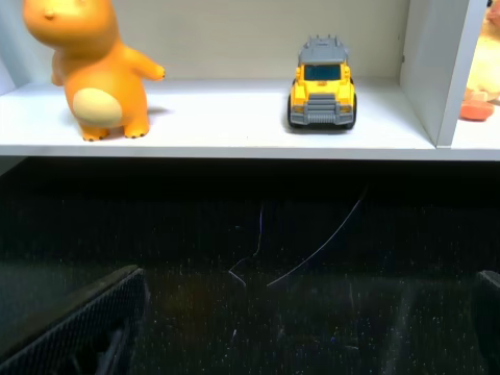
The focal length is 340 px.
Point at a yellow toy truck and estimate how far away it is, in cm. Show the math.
Location: (323, 98)
Edges: (293, 82), (354, 83)
Span in the image = √((354 − 293)² + (83 − 82)²) = 61 px
Physical span ≈ 5.5 cm
Depth = focal length × physical span ÷ span in the image = 340 × 5.5 ÷ 61 = 30.7 cm
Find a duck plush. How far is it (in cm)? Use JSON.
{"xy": [490, 83], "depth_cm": 33.6}
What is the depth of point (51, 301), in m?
0.28
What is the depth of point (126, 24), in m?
0.43
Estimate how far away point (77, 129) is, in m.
0.34
